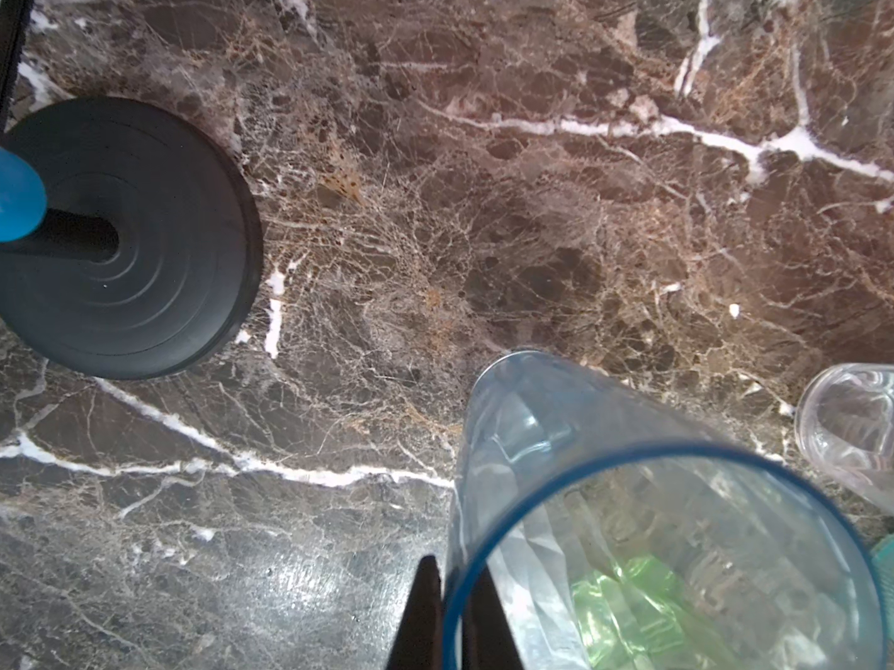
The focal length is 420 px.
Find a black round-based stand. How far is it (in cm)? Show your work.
Position in the image: (129, 312)
Edge pixels: (89, 373), (156, 108)
Size in pixels = sqrt((156 - 89)^2 + (373 - 108)^2) = 273 px
Physical size: about 11.0 cm
Distance from the camera = focal length * physical size / size in pixels = 420 * 11.0 / 273 = 16.9 cm
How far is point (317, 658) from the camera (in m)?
0.220
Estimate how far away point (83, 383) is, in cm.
19.7
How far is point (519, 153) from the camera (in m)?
0.204
